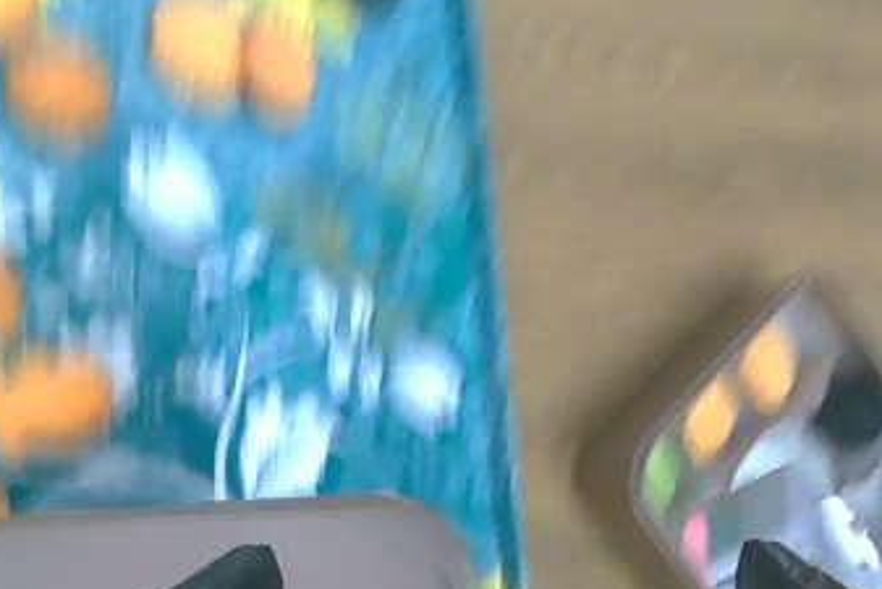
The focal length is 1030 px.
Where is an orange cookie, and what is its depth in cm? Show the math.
Position in the image: (202, 17)
Edges: (154, 37), (242, 45)
Span in pixels = sqrt((242 - 154)^2 + (45 - 37)^2) = 88 px
Real span: about 3.7 cm
Distance from the camera = focal length * real span / span in pixels = 1030 * 3.7 / 88 = 43.3 cm
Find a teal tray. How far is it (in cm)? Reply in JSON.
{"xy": [179, 155], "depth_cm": 44.2}
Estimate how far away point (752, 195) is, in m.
0.617
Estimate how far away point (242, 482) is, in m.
0.445
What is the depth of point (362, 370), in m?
0.477
